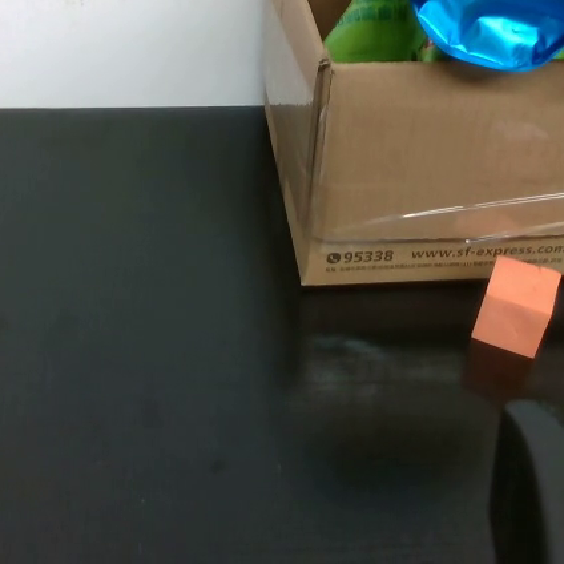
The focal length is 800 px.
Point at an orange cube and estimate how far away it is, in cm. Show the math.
Pixel: (518, 309)
Opposite edges: (503, 350), (531, 264)
Apparent span = sqrt((531 - 503)**2 + (350 - 264)**2) = 90 px
Actual span ~ 5.2 cm
Depth = focal length * actual span / apparent span = 800 * 5.2 / 90 = 46.2 cm
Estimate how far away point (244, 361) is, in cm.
45.5
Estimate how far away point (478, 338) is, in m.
0.474
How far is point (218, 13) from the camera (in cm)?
62.5
